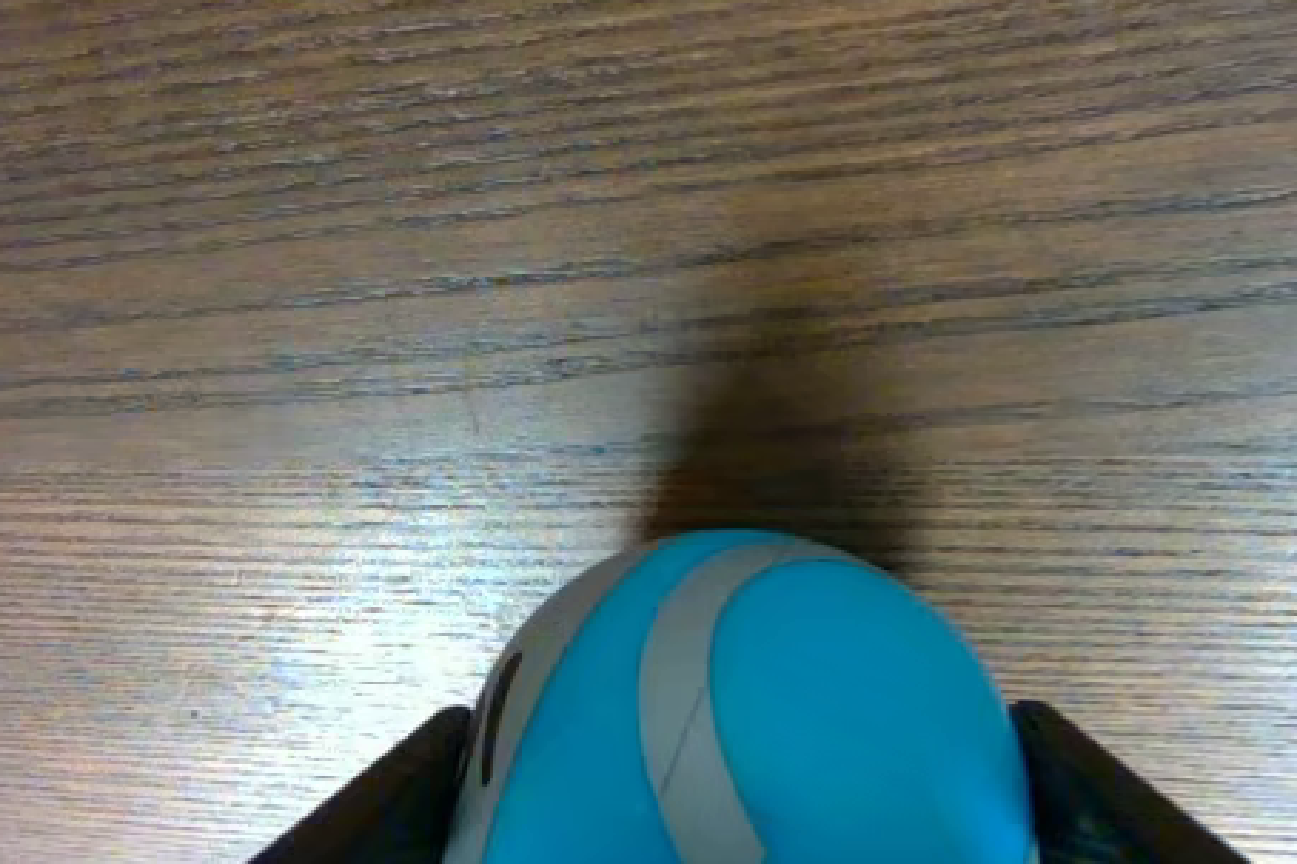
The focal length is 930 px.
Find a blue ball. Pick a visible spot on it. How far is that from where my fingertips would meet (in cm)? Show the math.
Where the fingertips would meet: pixel (743, 754), depth ~ 9.5 cm
Blue ball: pixel (745, 779), depth ~ 7.1 cm
Forward = object depth - fingertip depth = 7.1 - 9.5 = -2.4 cm
Right of the fingertips ~ 0.0 cm
Down from the fingertips ~ -0.7 cm
Straight-line distance = sqrt(forward**2 + right**2 + down**2) = sqrt((-2.4)**2 + 0.0**2 + (-0.7)**2) = 2.5 cm
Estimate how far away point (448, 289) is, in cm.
10.7
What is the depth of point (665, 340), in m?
0.104
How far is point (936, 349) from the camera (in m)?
0.099
